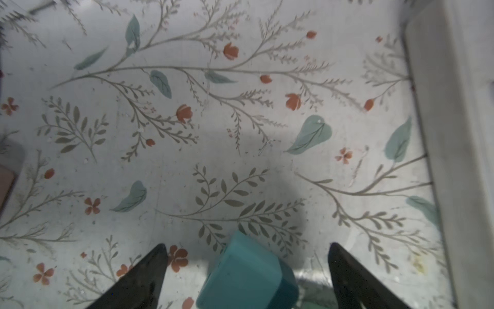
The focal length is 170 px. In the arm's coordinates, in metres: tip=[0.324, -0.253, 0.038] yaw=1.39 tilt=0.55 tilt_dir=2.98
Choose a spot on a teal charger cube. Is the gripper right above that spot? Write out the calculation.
Teal charger cube: pixel (251, 280)
Going straight down, the gripper lands at: (245, 254)
Gap right in the picture ~ 0.002 m
Gap up in the picture ~ -0.011 m
Picture right, in the arm's axes = (cos(yaw), sin(yaw)) = (cos(1.39), sin(1.39)) = (0.180, 0.984)
Picture up, in the arm's axes = (-sin(yaw), cos(yaw)) = (-0.984, 0.180)
Move = gap right * picture right + gap up * picture up = 0.002 * (0.180, 0.984) + (-0.011) * (-0.984, 0.180) = (0.011, 0.000) m
New position = tip + move = (0.324, -0.253) + (0.011, 0.000) = (0.335, -0.253) m
Length of the move = sqrt(0.011**2 + 0.000**2) = 0.011 m
Lined up (within 0.02 m)? 0.011 < 0.02, so yes
